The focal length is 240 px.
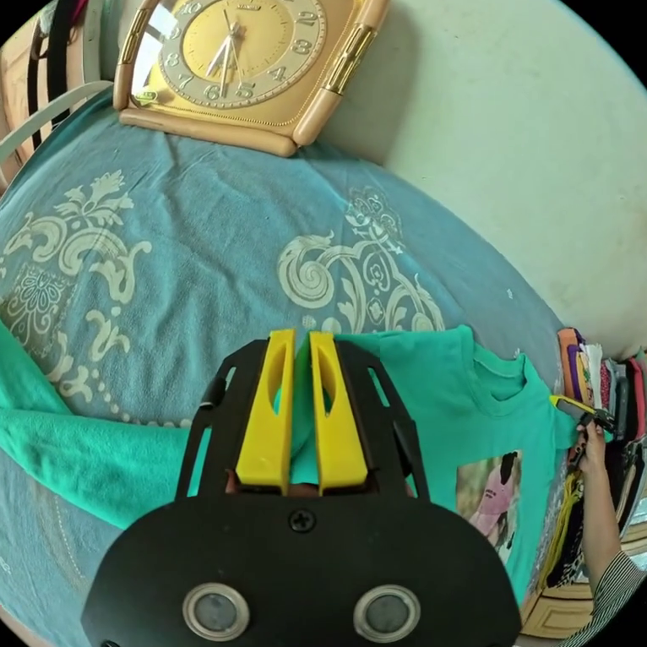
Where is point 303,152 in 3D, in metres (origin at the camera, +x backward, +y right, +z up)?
(-0.399, -0.032, 0.335)

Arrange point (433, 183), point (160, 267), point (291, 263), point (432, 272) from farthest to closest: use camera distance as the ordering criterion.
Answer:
point (433, 183) > point (432, 272) > point (291, 263) > point (160, 267)

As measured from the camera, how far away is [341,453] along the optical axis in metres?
0.066

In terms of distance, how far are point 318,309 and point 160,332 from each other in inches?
7.26

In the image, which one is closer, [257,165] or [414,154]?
[257,165]

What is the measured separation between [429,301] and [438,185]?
1.186 ft

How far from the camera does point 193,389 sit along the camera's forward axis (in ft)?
0.676

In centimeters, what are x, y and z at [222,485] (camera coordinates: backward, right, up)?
(-5.3, -2.8, -4.5)

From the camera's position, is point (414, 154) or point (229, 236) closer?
point (229, 236)

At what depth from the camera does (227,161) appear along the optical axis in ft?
1.070

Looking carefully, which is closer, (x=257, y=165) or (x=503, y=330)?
(x=257, y=165)

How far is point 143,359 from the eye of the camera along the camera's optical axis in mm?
195

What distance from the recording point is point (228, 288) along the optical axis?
10.16 inches

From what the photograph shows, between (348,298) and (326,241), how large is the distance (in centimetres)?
9.4

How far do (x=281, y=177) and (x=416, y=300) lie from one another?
0.298m

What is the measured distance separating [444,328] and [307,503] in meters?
0.388

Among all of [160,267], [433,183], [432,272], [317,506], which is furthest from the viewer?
[433,183]

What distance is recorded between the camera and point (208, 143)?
32.9cm

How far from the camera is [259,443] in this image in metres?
0.066

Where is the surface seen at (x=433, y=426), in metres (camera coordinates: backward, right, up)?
(-0.289, 0.154, -0.138)

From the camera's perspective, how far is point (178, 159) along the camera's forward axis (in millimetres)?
294

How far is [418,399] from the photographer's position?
294 mm

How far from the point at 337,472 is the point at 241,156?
0.459m
